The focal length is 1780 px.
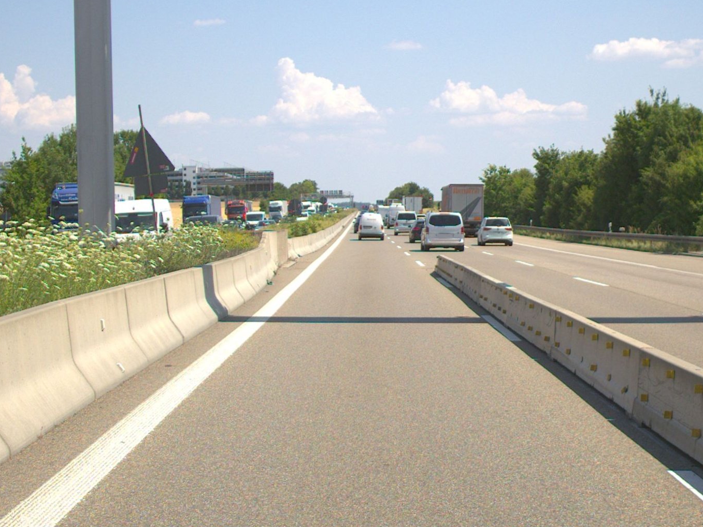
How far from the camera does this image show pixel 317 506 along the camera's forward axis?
9.49 m

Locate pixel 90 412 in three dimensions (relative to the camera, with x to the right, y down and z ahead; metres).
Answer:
(-1.97, 1.12, 13.49)

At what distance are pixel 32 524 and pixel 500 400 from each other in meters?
6.76

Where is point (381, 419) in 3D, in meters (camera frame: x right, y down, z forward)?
(0.23, 1.19, 13.64)

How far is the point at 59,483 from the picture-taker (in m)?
10.2

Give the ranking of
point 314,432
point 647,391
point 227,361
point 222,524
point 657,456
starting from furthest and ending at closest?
point 227,361
point 647,391
point 314,432
point 657,456
point 222,524

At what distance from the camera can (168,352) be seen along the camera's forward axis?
1848 cm

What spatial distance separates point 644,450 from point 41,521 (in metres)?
4.49

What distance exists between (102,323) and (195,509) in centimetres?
635

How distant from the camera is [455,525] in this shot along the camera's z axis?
8854mm

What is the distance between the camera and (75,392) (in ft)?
44.4

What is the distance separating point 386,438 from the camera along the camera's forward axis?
12332mm

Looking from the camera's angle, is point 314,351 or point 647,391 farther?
point 314,351

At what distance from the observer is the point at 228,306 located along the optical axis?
26450 millimetres

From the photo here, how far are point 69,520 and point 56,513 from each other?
18 cm

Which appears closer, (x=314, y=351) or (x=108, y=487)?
(x=108, y=487)

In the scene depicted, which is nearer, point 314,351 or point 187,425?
point 187,425

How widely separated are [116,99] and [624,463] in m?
16.9

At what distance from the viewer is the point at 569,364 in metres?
19.0

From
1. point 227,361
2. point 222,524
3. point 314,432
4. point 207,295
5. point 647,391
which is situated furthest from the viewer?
point 207,295

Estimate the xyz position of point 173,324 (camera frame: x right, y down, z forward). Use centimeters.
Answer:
(-204, 70, 2042)

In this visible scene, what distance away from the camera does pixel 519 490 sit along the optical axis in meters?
10.0

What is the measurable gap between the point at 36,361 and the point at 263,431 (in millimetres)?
1670
